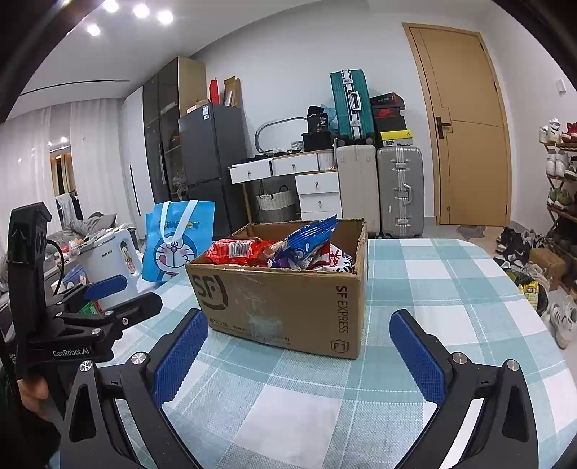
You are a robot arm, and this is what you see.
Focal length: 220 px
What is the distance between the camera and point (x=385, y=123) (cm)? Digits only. 164.1
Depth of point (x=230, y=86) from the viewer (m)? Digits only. 2.180
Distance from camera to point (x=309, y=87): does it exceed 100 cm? yes
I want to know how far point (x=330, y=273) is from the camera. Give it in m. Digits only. 0.201
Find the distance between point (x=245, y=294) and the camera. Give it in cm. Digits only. 24.9
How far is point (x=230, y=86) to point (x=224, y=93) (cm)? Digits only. 14.7
